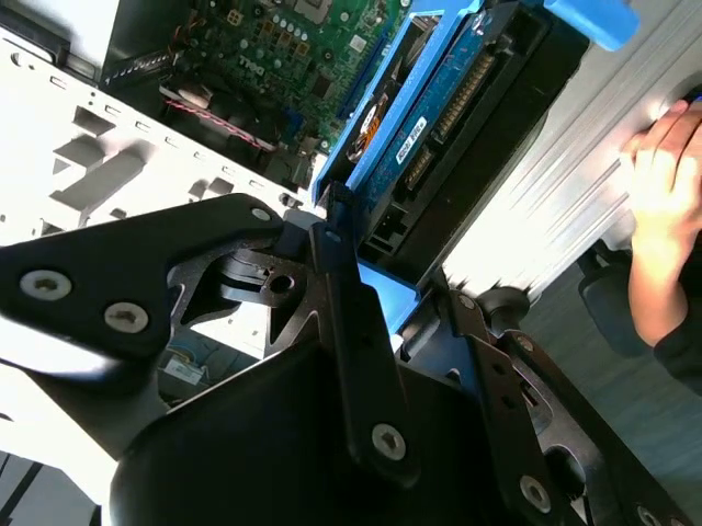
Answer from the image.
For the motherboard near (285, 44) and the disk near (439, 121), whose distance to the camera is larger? motherboard
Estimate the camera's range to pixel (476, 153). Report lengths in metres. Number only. 0.122
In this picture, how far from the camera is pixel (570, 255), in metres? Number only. 0.553
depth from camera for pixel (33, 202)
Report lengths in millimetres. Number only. 539
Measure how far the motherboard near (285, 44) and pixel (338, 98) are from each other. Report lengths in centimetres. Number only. 7.1
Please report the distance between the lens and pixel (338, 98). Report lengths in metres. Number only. 0.442
